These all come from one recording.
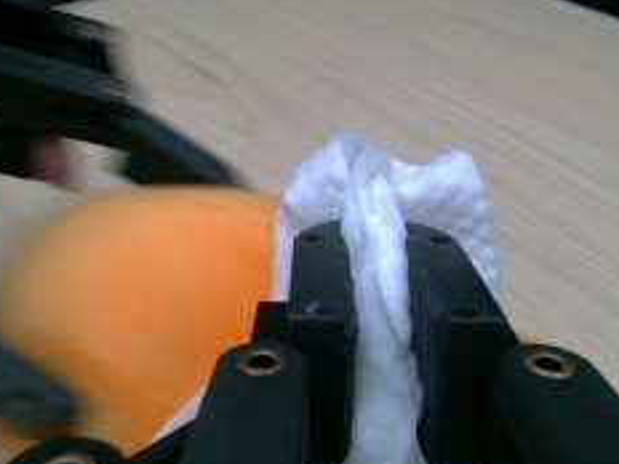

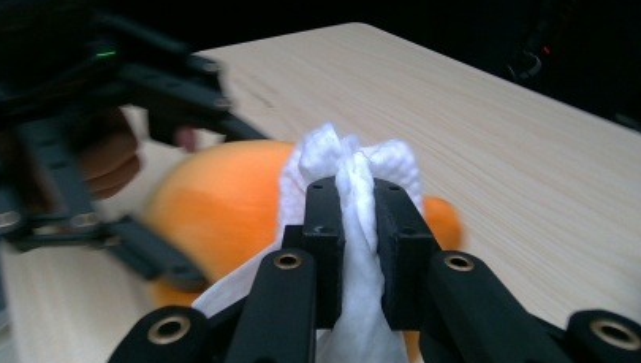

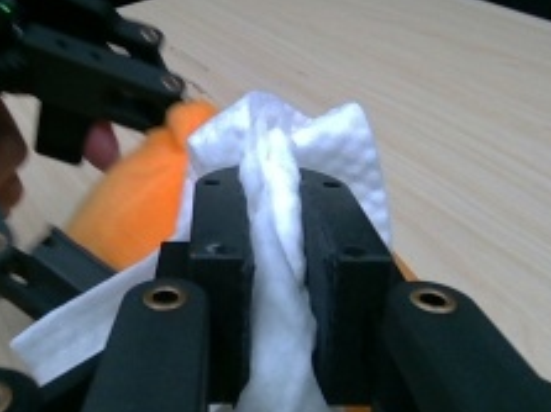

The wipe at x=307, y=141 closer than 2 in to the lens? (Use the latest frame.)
No.

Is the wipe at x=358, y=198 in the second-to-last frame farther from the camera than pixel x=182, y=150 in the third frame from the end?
No.

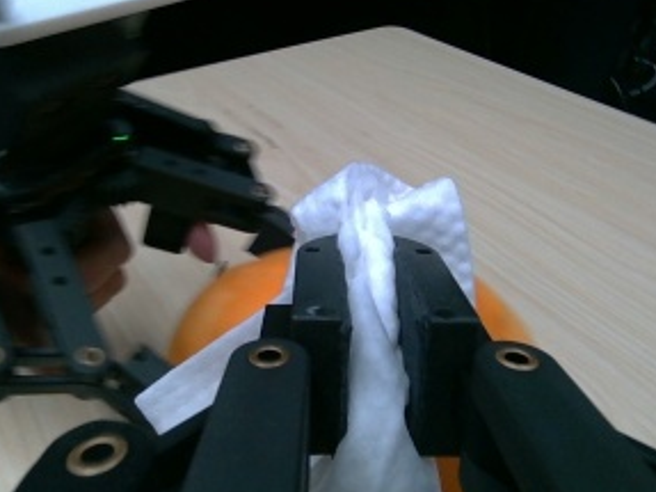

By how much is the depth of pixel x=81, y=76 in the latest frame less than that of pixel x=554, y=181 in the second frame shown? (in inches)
7.7 in.

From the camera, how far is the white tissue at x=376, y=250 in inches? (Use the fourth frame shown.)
About 3.8 in.

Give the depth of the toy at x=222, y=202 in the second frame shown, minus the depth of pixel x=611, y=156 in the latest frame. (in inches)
-12.9 in.

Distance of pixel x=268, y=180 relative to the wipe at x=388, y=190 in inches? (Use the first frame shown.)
About 8.7 in.

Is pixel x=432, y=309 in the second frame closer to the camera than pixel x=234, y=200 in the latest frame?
Yes.

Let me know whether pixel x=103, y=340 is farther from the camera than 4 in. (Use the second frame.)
Yes.

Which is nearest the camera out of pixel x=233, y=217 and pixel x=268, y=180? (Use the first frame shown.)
Pixel x=233, y=217.

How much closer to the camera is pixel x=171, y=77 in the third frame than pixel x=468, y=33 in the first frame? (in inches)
12.1 in.

